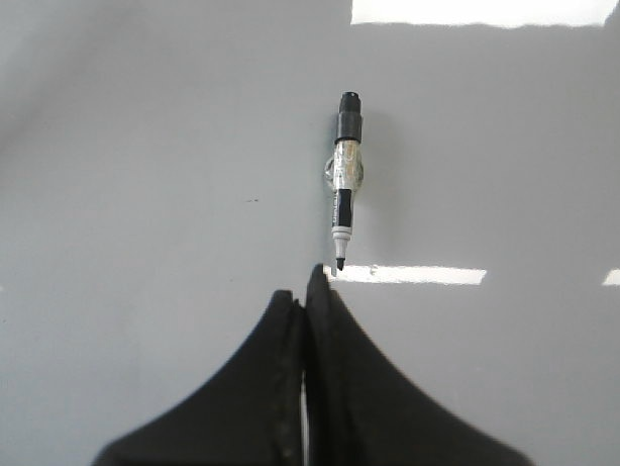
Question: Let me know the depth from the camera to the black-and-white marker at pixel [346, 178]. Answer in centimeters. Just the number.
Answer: 36.0

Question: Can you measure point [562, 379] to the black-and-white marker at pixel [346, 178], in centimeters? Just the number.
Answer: 21.2

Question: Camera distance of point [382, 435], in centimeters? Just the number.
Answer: 6.4

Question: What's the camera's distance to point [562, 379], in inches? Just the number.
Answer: 14.4

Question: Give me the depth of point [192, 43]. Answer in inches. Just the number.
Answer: 15.9

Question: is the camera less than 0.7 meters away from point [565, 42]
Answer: yes

